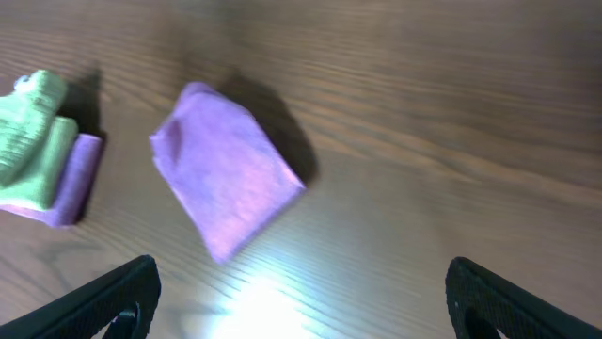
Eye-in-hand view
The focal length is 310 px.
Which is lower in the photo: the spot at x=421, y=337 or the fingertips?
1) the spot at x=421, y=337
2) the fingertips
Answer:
1
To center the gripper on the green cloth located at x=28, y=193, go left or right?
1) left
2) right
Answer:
1
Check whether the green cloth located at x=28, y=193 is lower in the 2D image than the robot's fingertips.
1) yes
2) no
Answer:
2
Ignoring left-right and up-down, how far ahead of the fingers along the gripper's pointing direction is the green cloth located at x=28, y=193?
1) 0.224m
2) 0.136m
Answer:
1
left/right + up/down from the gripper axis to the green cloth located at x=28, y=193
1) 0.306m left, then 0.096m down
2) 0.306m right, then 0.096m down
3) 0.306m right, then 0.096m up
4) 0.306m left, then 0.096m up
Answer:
1
